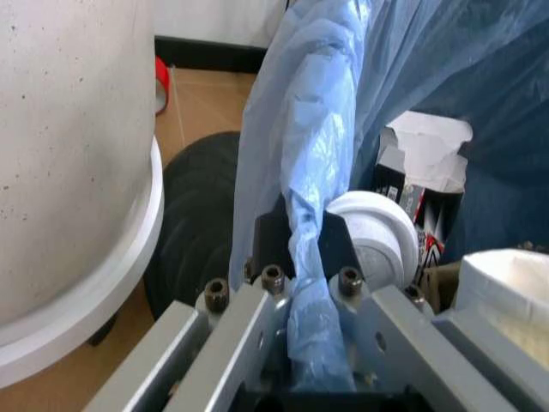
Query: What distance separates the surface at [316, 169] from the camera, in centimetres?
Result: Around 11.6 cm.
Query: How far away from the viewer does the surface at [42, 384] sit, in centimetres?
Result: Around 36.0 cm.
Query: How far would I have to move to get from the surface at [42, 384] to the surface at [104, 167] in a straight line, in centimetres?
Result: Around 28.5 cm.
